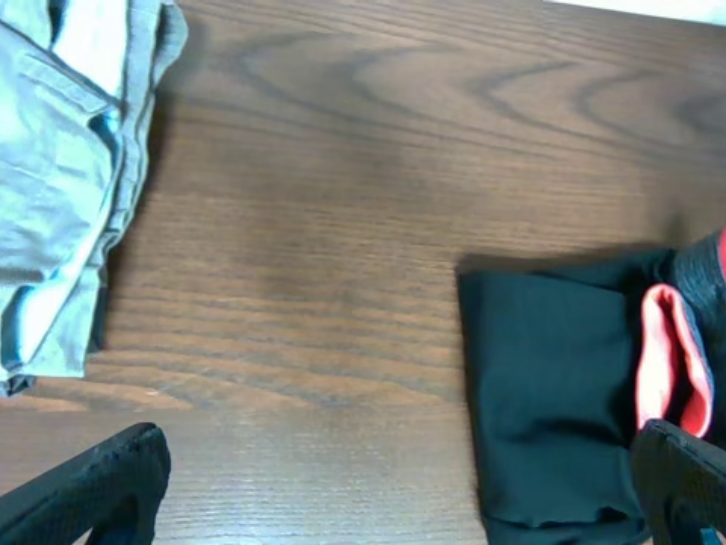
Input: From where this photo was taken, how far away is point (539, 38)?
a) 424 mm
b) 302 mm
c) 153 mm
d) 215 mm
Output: a
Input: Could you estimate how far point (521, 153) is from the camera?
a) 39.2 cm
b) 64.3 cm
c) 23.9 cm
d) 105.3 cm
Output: a
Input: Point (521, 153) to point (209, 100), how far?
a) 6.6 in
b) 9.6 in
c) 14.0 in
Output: b
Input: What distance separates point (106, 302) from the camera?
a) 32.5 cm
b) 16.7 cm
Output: a
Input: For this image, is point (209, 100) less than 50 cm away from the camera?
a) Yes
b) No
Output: a
